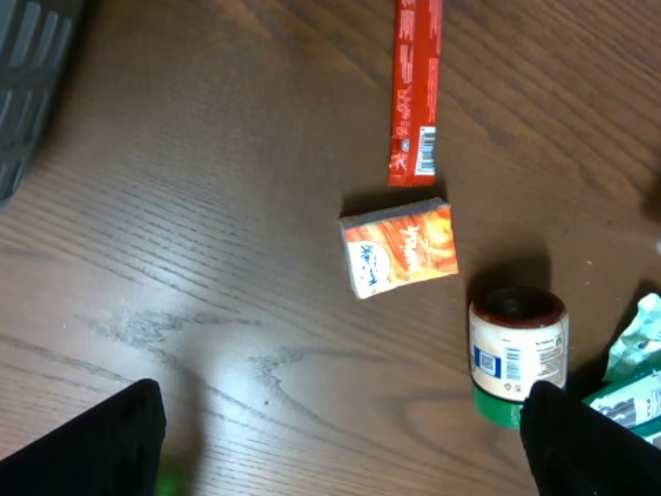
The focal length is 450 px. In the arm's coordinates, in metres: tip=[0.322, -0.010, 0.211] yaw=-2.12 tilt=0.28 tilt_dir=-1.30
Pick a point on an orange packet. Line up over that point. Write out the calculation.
Orange packet: at (398, 240)
Going straight down, the gripper lands at: (275, 217)
Gap right in the image ≈ 0.079 m
Gap up in the image ≈ -0.012 m
Image right, in the arm's axes = (cos(yaw), sin(yaw)) = (cos(-2.12), sin(-2.12)) = (-0.522, -0.853)
Image up, in the arm's axes = (-sin(yaw), cos(yaw)) = (0.853, -0.522)
Move = gap right × image right + gap up × image up = 0.079 × (-0.522, -0.853) + (-0.012) × (0.853, -0.522) = (-0.051, -0.061) m
Target = tip + move = (0.322, -0.010) + (-0.051, -0.061) = (0.271, -0.071) m
Distance to move = √((-0.051)² + (-0.061)²) = 0.080 m
Lined up before the move (within 0.02 m)? 0.080 ≥ 0.02, so no
